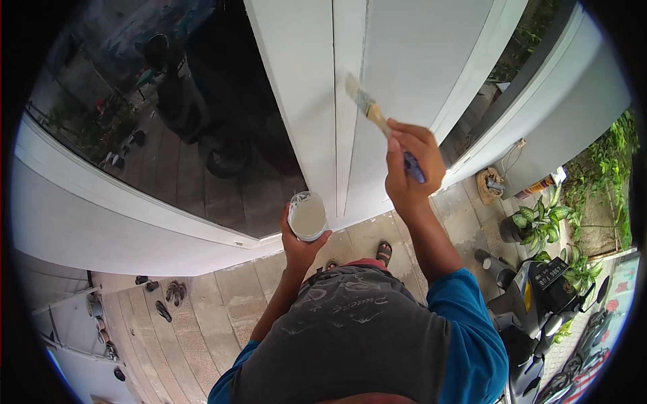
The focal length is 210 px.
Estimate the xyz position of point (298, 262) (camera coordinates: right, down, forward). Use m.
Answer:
(-0.069, 0.138, 0.445)

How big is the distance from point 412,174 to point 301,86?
18.1 cm

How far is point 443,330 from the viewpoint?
0.20 meters

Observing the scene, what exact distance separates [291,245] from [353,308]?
0.21 meters

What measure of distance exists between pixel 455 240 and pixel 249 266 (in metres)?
1.74

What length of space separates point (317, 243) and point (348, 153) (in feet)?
0.78

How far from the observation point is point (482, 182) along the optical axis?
5.110 feet

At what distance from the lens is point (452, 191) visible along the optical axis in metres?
1.67

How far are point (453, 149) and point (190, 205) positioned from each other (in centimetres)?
262.4

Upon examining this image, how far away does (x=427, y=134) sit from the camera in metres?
0.21

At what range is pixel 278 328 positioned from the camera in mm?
269

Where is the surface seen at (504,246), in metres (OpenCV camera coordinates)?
(1.718, 0.454, 1.449)

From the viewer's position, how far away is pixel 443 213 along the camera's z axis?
5.251 ft

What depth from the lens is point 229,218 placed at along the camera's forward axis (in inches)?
65.45

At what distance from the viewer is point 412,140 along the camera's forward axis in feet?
0.69

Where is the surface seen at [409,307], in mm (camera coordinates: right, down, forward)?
(116, 155, 257)

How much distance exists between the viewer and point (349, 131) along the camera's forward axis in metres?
0.42
